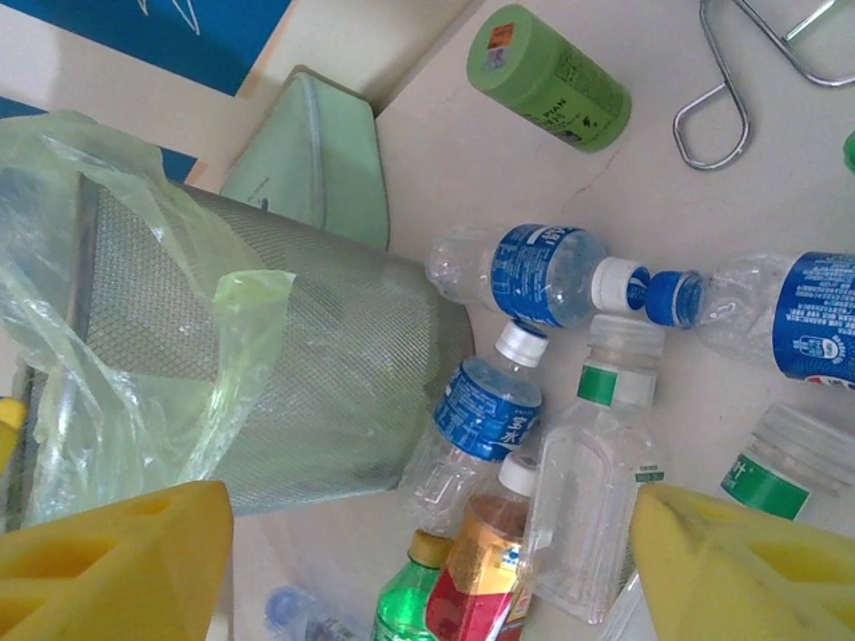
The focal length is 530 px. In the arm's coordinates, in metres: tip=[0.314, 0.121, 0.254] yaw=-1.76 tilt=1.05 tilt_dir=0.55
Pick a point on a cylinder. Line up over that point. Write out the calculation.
Cylinder: pixel (548, 79)
Where the gripper would land: (791, 471)
Offset right in the picture ≈ -0.078 m
Offset up in the picture ≈ 0.213 m
Picture right, in the arm's axes = (cos(yaw), sin(yaw)) = (cos(-1.76), sin(-1.76)) = (-0.188, -0.982)
Picture up, in the arm's axes = (-sin(yaw), cos(yaw)) = (0.982, -0.188)
Move = offset right · picture right + offset up · picture up = -0.078 · (-0.188, -0.982) + 0.213 · (0.982, -0.188) = (0.224, 0.037) m
Goal = tip + move = (0.314, 0.121) + (0.224, 0.037) = (0.538, 0.158) m
Length of the move = √(0.224² + 0.037²) = 0.227 m
Already lined up (within 0.02 m)? 0.227 ≥ 0.02, so no
